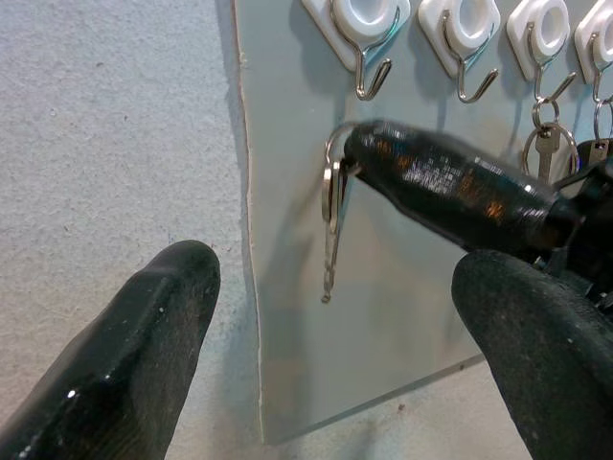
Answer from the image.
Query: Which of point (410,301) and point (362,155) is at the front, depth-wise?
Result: point (362,155)
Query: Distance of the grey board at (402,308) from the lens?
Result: approx. 8.0 inches
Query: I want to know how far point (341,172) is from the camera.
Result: approx. 6.3 inches
